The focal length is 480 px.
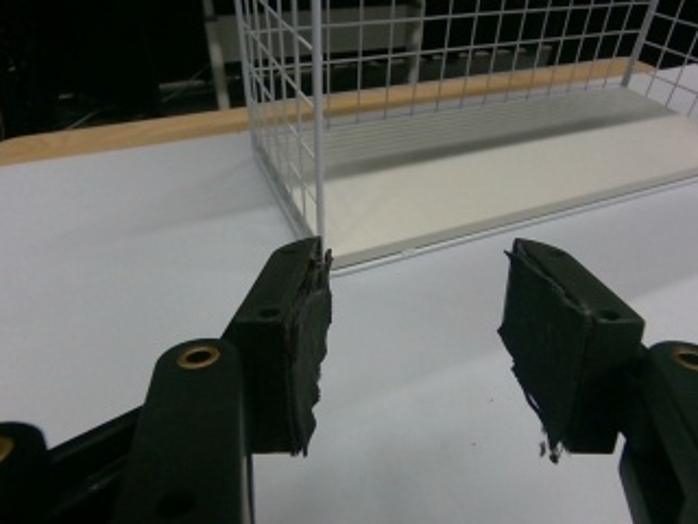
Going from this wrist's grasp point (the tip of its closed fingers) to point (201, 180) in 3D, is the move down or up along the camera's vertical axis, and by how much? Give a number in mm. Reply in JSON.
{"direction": "up", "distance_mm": 62}

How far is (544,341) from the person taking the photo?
88mm

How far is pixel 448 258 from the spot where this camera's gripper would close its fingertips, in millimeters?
186

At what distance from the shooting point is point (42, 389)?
221 millimetres

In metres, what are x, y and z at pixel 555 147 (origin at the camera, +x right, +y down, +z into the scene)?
(0.167, -0.093, 0.374)

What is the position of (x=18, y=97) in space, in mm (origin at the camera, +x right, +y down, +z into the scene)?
(-957, -478, 1416)

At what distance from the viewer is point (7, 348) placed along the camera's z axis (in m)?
0.24

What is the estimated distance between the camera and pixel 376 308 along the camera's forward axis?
25.9 cm

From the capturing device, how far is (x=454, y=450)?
0.20m

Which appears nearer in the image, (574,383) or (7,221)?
(574,383)

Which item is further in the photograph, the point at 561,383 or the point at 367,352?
the point at 367,352

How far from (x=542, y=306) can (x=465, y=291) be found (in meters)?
0.18

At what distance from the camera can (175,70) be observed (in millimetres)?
1975

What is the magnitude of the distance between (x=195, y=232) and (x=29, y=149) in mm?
225

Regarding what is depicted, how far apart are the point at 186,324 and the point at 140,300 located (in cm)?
3.4

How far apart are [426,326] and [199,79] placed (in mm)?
2072

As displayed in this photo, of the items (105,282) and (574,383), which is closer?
(574,383)

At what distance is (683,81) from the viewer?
1.773ft

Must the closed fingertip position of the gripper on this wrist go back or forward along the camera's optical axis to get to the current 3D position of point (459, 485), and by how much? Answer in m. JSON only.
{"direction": "forward", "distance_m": 0.076}

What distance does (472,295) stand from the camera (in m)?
0.27

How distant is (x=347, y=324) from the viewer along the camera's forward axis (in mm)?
250

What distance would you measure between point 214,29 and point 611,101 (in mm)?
1608

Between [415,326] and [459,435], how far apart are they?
0.06m

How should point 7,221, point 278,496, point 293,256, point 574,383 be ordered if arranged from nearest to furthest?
point 574,383 → point 293,256 → point 278,496 → point 7,221

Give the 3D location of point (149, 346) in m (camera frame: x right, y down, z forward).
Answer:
(-0.099, 0.042, 0.240)

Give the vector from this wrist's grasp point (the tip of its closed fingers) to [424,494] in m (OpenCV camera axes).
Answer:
(0.014, 0.089, 0.073)

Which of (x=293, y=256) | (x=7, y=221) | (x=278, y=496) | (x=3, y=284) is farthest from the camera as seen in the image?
(x=7, y=221)
